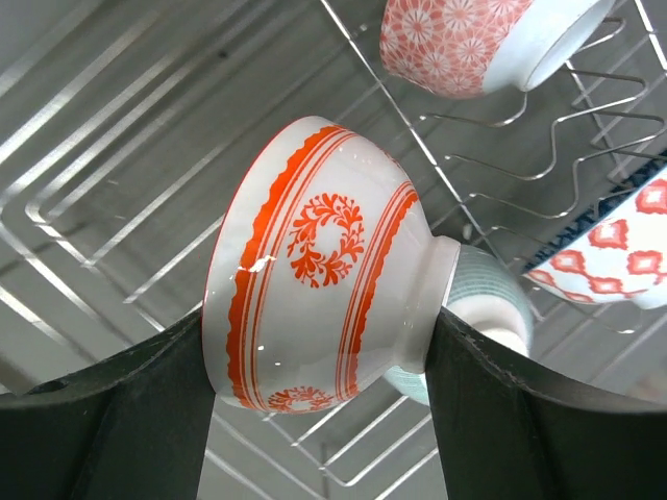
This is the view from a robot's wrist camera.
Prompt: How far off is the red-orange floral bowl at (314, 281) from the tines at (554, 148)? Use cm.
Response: 26.1 centimetres

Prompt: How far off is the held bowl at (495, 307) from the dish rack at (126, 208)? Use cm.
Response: 22.6 centimetres

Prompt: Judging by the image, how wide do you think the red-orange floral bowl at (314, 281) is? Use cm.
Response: 6.8 centimetres

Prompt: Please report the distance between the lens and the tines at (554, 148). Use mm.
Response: 295 millimetres

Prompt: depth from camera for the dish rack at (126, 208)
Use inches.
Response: 9.7 inches

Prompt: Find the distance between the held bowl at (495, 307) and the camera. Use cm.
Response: 23.1 centimetres

